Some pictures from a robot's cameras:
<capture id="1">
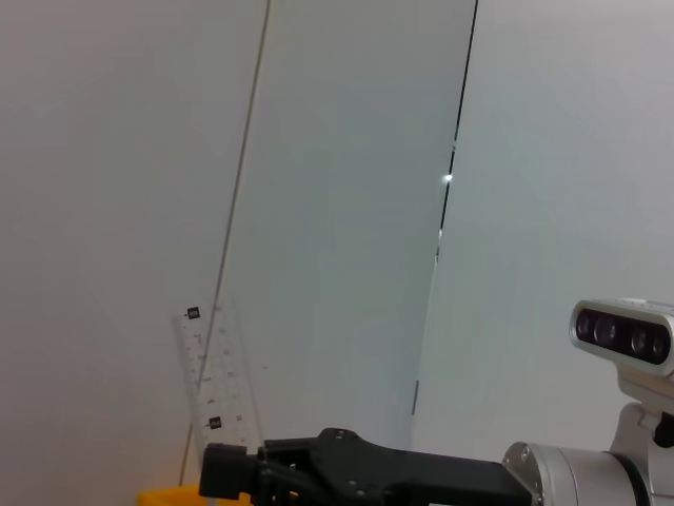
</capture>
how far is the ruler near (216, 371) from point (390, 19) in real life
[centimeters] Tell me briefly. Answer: Around 41.1 cm, point to point.
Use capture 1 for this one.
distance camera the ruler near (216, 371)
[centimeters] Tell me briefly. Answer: Roughly 50.9 cm.
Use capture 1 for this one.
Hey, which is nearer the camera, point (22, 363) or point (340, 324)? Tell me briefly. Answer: Point (22, 363), by the look of it.
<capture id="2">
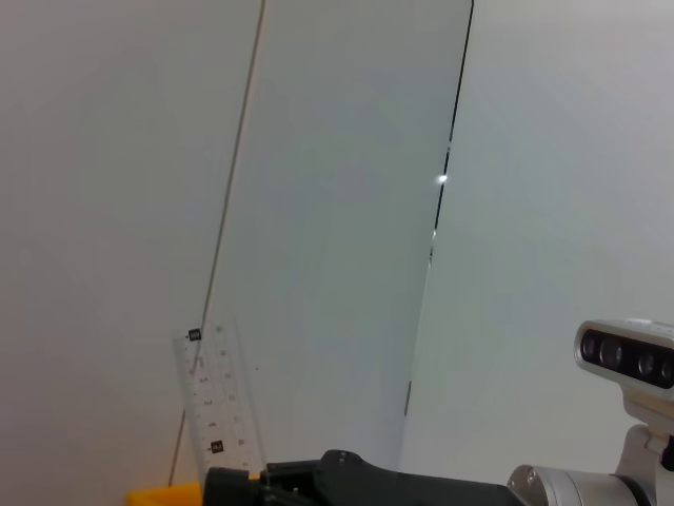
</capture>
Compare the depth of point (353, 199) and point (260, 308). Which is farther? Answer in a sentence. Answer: Point (353, 199) is the farther one.
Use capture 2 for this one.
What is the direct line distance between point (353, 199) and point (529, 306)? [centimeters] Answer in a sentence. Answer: That's roughly 26.9 cm.
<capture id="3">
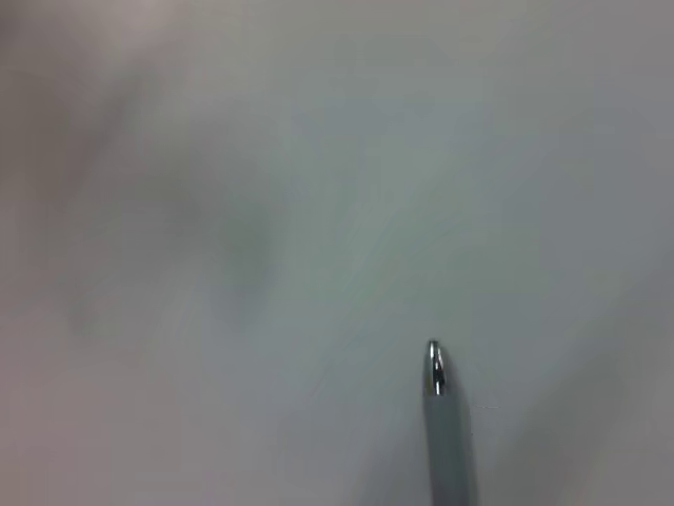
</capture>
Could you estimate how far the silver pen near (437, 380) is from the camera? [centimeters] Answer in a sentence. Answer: Its depth is about 21.5 cm.
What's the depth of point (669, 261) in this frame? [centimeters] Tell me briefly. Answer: Approximately 20.7 cm.
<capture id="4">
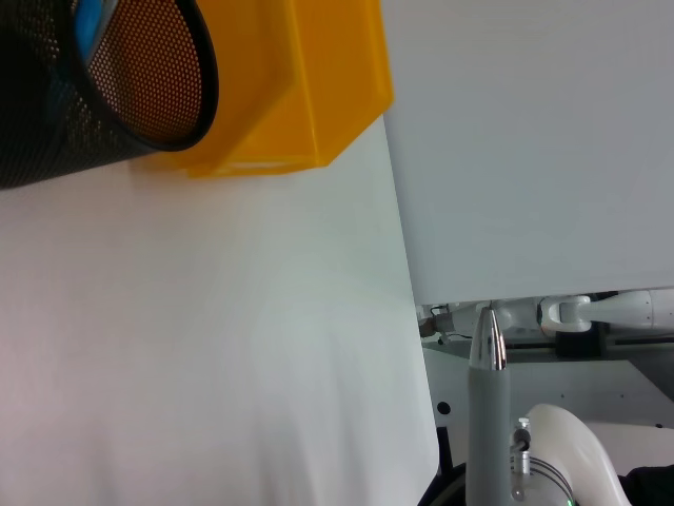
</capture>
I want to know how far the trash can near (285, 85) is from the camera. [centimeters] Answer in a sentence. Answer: The trash can near (285, 85) sits about 32.8 cm away.
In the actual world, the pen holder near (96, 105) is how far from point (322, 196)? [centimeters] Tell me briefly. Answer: Somewhere around 37.5 cm.
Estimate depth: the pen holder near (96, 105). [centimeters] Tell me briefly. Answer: 22.9 cm from the camera.
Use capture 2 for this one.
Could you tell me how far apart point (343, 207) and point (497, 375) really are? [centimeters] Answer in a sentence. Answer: I get 30.2 cm.
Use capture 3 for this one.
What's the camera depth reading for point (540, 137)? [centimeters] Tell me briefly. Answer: About 21.4 cm from the camera.
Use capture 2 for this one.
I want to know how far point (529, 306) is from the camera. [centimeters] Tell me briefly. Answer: Roughly 77.0 cm from the viewpoint.
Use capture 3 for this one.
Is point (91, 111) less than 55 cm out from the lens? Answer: Yes
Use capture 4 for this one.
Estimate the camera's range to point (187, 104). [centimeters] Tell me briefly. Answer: Estimated at 29.0 cm.
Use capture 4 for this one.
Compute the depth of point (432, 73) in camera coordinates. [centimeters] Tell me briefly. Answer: Somewhere near 74.9 cm.
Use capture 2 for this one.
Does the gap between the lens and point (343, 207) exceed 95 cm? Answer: No
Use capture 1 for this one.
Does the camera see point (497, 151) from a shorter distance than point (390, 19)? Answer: No
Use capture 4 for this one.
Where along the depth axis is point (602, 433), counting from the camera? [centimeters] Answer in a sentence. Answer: Its depth is about 193.6 cm.
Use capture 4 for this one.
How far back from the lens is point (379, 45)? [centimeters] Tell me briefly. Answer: Around 43.9 cm.
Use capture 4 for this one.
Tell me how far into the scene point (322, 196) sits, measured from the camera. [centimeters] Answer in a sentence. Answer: It's 59.6 cm away.
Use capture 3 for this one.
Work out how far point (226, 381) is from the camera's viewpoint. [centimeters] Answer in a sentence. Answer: The camera is 23.0 cm from point (226, 381).
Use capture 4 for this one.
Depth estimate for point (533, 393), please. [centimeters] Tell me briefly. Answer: About 200.1 cm from the camera.
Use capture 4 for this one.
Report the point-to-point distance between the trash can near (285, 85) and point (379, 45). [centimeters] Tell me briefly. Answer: 13.7 cm
